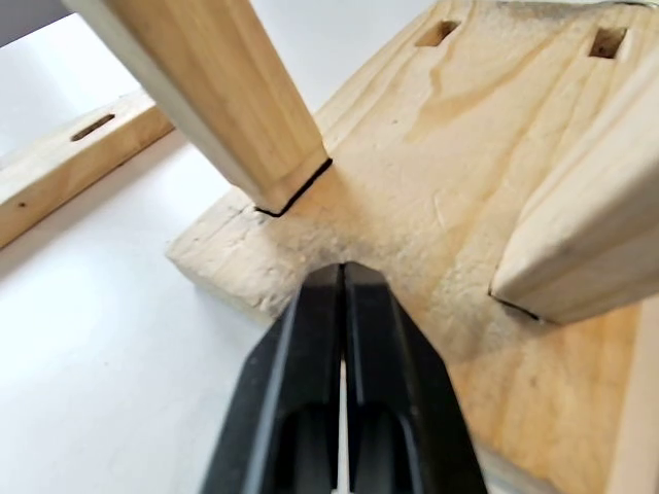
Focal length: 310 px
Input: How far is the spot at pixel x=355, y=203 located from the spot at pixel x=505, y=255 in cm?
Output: 5.6 centimeters
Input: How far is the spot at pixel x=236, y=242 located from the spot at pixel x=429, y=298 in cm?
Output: 7.6 centimeters
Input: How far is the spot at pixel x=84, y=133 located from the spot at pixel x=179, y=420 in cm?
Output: 19.4 centimeters
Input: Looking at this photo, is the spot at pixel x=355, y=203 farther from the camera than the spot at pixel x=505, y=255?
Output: yes
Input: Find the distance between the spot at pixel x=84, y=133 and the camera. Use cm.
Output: 19.6 centimeters
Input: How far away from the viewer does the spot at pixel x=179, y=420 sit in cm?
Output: 10.1 centimeters
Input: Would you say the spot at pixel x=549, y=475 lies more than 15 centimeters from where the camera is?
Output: no
